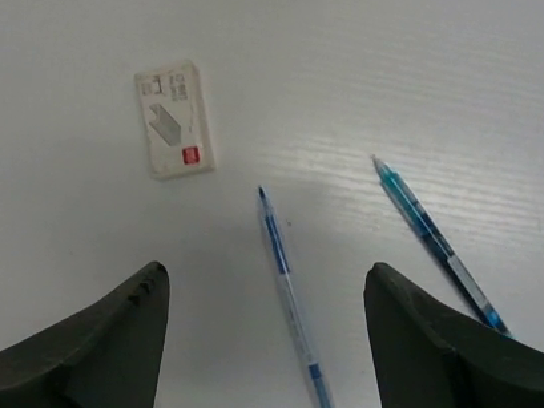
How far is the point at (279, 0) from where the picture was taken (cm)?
27.0 centimeters
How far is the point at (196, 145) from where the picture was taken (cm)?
25.9 centimeters
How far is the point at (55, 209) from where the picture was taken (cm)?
27.8 centimeters
